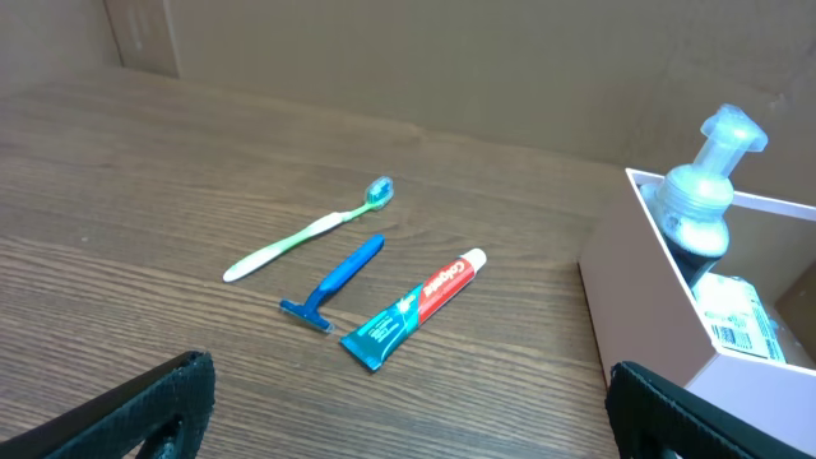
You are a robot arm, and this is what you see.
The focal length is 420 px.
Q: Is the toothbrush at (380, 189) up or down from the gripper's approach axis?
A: down
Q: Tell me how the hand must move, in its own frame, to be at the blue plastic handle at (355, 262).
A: left 0.043 meters / down 0.097 meters / forward 0.218 meters
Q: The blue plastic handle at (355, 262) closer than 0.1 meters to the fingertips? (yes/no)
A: no
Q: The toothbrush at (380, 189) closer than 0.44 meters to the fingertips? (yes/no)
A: yes
